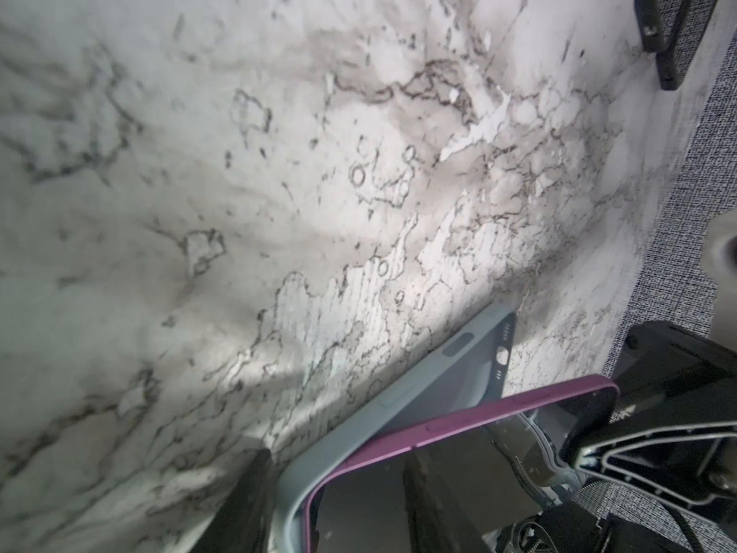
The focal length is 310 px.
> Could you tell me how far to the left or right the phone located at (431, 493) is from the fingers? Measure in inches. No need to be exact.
1 inch to the right, more or less.
